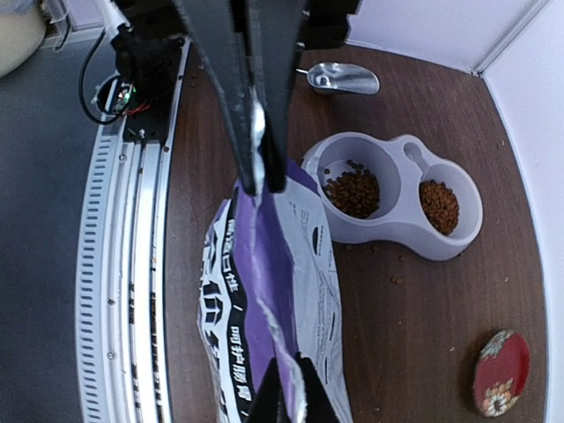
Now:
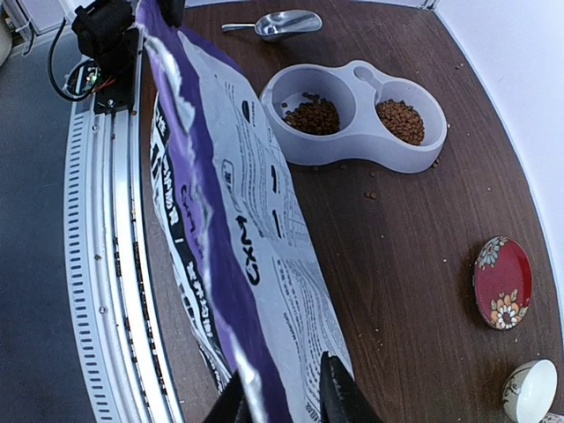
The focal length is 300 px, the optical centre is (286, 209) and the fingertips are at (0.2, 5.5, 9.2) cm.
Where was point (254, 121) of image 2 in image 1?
[320, 248]
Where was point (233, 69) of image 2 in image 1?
[310, 190]
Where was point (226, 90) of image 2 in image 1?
[302, 220]
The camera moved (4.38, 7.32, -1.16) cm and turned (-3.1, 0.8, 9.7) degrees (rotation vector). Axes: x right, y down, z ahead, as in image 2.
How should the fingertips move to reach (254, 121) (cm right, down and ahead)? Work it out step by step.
Match in image 1: (320, 248)
Lens distortion: small
Without the rotation = (320, 248) rotated by (3.1, -0.8, -9.7) degrees = (320, 226)
Disparity in y = 226 - 121 = 105 px
Pixels from centre = 226 - 209 = 17 px
Depth = (focal length * move down - pixels from centre * move ahead) / disparity = (300 * 7.32 - 17 * (-1.16)) / 105 = (2196 - (-19.72)) / 105 = 2215.72 / 105 = 21.1 cm
Right of the camera: about -2.3 cm
Down from the camera: about -6.4 cm
From the fingertips = (right, down, depth) - fingertips = (-2.3, -6.4, 21.1) - (0.2, 5.5, 9.2) = (-2.5, -11.9, 11.9) cm
Between the fingers? no
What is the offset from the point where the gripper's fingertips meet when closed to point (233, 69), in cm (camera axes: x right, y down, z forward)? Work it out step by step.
Match in image 1: (310, 190)
Lens distortion: too large to triangulate
Depth: about 19.3 cm
Right of the camera: about -3.7 cm
Down from the camera: about -9.9 cm
From the fingertips = (right, down, depth) - fingertips = (-3.7, -9.9, 19.3) - (0.2, 5.5, 9.2) = (-3.9, -15.4, 10.1) cm
Between the fingers? no
